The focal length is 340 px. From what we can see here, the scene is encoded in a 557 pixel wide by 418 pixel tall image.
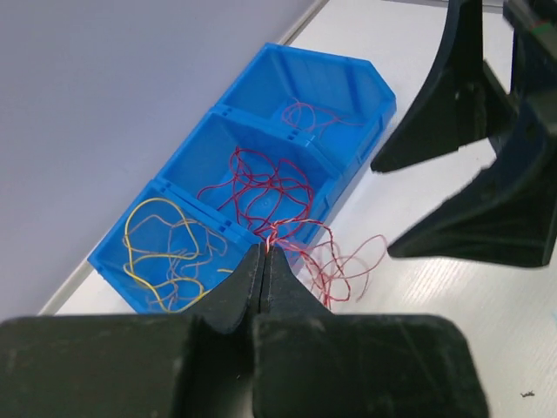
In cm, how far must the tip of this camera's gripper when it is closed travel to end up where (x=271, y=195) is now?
41.4

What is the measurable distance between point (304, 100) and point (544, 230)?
0.538m

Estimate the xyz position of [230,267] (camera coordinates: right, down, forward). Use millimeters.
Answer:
(-78, 83, 525)

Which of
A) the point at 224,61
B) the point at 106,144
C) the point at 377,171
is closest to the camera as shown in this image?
the point at 377,171

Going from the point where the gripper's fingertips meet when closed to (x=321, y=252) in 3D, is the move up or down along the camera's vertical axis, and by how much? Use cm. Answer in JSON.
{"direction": "down", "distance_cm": 4.0}

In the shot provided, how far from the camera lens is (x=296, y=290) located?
0.304 ft

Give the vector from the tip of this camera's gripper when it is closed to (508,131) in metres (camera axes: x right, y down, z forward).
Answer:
(0.130, -0.061, 0.034)

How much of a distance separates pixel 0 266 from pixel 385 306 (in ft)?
1.999

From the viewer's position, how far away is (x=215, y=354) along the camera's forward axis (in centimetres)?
4.7

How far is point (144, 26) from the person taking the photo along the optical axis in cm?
55.2

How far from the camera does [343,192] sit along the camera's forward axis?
524 mm

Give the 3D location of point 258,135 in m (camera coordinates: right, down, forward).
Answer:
(-0.034, -0.117, 0.510)

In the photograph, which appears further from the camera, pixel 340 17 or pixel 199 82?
pixel 340 17

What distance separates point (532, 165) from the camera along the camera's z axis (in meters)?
0.121

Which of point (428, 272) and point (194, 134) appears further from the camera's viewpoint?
point (194, 134)

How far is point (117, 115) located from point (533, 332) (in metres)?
0.669

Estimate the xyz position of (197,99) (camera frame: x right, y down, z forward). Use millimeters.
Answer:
(-168, -232, 689)

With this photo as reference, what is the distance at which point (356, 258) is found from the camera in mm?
469

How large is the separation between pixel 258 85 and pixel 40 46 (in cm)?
32.1

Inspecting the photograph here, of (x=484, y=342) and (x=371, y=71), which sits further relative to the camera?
(x=371, y=71)

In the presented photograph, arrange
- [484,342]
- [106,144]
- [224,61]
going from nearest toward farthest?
[484,342] < [106,144] < [224,61]

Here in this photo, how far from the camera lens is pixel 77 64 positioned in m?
0.507

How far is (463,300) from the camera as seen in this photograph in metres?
0.400

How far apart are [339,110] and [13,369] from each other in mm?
611

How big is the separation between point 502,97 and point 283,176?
1.295 feet

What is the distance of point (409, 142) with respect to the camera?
8.97 inches

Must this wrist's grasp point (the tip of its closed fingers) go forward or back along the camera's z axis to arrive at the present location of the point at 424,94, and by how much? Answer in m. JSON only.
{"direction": "forward", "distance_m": 0.057}
